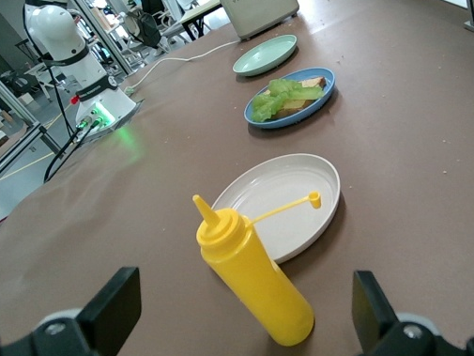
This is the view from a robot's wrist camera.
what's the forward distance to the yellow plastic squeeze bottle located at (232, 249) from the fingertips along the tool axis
Roughly 4 inches ahead of the tips.
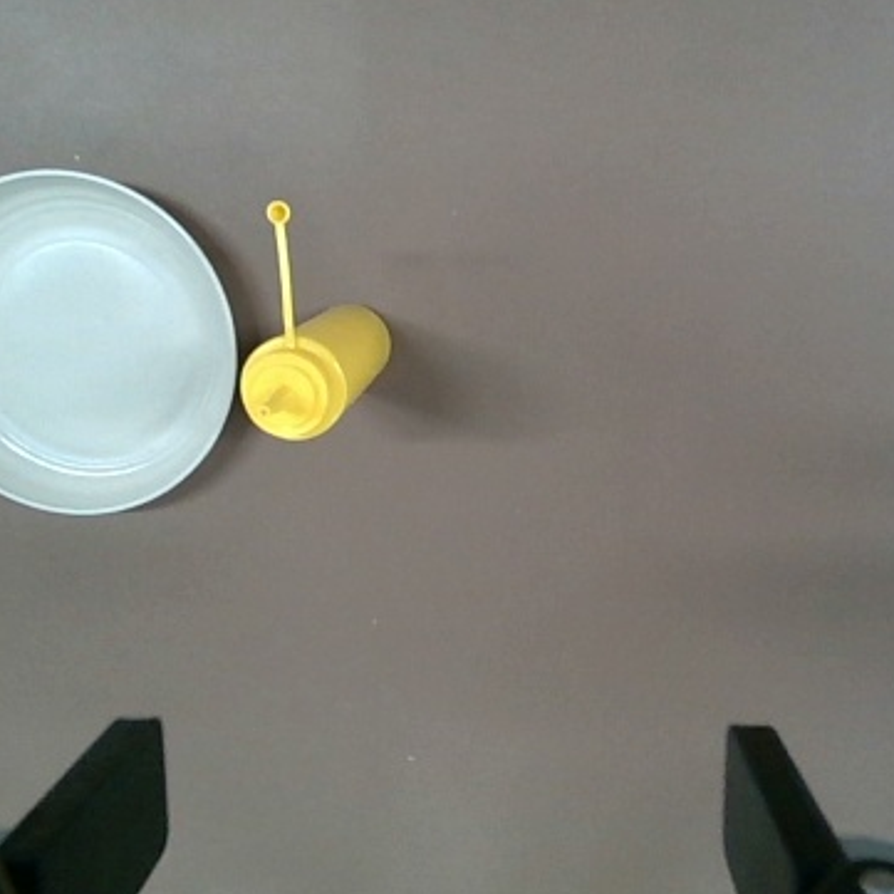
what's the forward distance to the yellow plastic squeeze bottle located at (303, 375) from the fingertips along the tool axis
Roughly 10 inches ahead of the tips.
